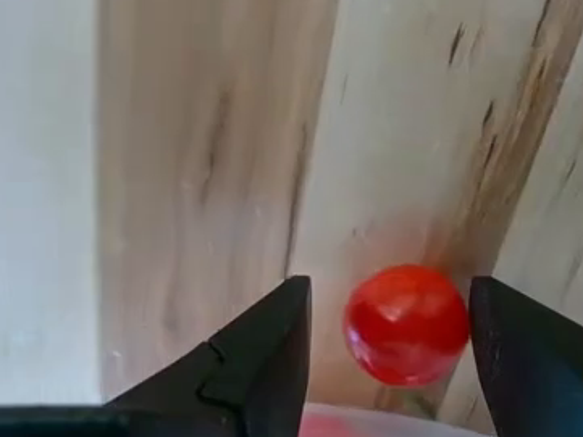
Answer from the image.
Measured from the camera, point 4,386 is 148mm away.
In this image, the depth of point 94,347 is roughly 137mm.
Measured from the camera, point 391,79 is 94mm away.
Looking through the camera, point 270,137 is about 103mm away.
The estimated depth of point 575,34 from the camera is 86mm.
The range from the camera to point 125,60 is 101mm.
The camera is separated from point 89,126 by 108mm.
